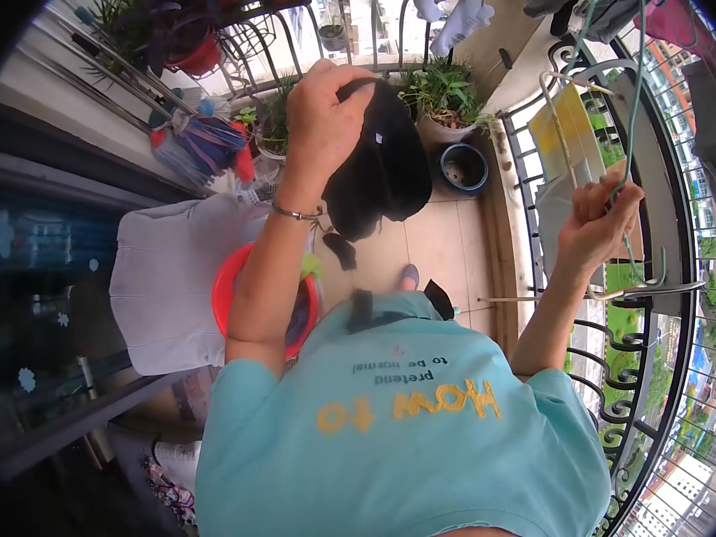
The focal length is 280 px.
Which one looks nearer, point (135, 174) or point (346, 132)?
point (346, 132)

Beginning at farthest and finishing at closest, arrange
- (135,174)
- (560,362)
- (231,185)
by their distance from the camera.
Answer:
(231,185)
(135,174)
(560,362)

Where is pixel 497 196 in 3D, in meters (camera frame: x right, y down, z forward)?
(0.711, -0.376, 1.254)

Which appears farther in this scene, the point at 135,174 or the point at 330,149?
the point at 135,174

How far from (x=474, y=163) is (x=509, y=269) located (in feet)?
1.913

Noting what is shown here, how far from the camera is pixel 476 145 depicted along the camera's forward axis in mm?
1231

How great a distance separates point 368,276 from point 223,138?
97.4 cm

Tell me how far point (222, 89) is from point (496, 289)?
2.025m

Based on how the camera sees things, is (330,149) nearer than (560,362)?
Yes

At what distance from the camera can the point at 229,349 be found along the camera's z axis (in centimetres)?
28.4

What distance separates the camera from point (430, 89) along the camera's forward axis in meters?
1.034

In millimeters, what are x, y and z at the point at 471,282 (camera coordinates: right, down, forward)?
(612, 71, 1401)

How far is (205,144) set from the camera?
839 millimetres

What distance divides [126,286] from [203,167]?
21.77 inches

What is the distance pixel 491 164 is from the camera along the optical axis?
4.010ft

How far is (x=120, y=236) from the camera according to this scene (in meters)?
0.614

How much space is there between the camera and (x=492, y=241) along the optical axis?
4.329ft

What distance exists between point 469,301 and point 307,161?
1.394 m

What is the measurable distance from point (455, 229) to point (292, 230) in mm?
1331

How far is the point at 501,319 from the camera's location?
1.302 metres

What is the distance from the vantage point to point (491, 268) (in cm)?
136.2

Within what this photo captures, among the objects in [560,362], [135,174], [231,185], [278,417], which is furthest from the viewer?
[231,185]

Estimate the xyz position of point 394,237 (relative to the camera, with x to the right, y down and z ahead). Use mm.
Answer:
(194, -164, 1454)
